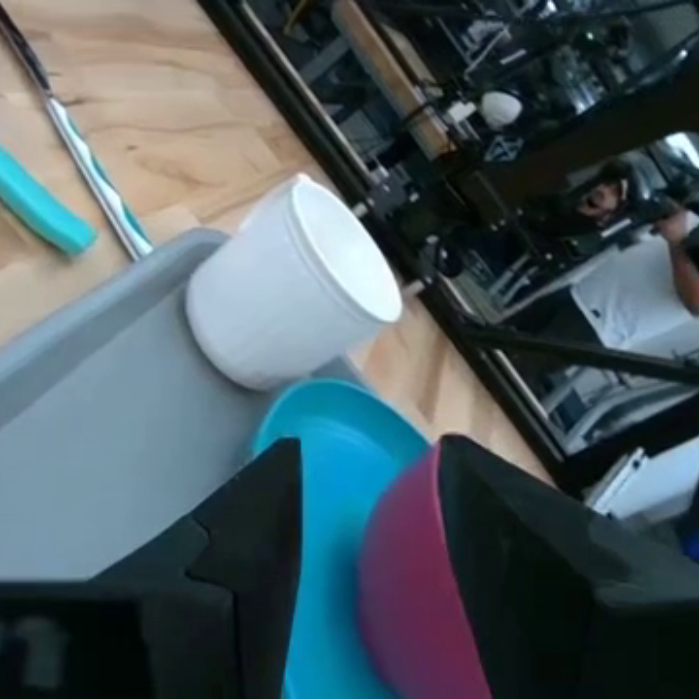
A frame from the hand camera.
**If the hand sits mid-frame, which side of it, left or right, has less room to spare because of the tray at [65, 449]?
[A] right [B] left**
B

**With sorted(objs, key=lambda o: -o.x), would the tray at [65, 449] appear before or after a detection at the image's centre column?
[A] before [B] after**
B

